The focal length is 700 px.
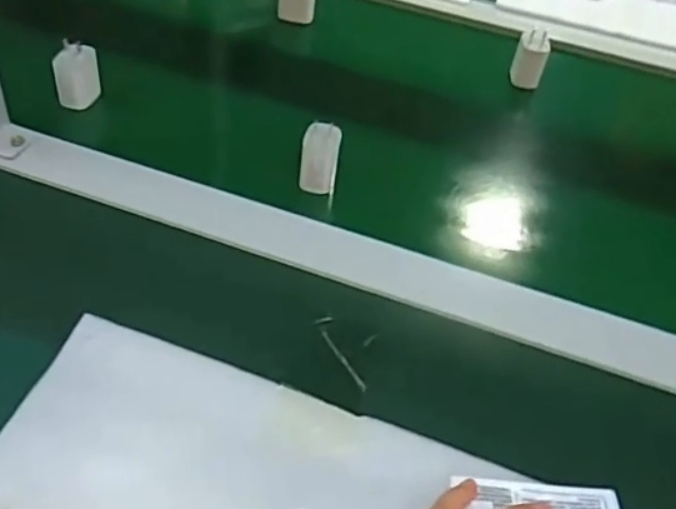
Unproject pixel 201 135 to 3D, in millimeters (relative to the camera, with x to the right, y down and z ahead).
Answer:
(-145, -126, 730)

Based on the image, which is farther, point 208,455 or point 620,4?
point 620,4

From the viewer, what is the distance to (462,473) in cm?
43.7

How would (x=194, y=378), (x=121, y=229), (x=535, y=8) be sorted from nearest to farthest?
1. (x=194, y=378)
2. (x=121, y=229)
3. (x=535, y=8)

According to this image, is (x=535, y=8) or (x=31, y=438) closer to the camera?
(x=31, y=438)

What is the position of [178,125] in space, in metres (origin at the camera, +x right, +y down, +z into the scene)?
(-0.170, -0.137, 0.730)

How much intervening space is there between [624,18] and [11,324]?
77.4 cm

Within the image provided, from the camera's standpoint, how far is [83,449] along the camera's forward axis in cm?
41.3

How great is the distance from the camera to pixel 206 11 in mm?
952

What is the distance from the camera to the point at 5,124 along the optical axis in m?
0.594

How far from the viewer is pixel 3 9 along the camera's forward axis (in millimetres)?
965

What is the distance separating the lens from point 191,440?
0.426m

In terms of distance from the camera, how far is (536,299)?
0.557 meters

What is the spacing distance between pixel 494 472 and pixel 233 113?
47.7 cm

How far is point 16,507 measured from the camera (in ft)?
1.267

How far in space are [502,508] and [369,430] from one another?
0.089 meters

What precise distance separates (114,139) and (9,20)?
0.430m

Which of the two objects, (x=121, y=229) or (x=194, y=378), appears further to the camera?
(x=121, y=229)

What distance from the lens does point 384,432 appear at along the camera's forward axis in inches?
17.65

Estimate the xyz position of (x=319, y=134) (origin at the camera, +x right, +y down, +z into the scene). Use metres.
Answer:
(-0.016, -0.102, 0.583)

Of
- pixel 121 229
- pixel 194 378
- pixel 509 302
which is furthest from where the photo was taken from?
pixel 121 229

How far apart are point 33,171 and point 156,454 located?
29.9 centimetres

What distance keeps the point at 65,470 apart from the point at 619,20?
792 mm
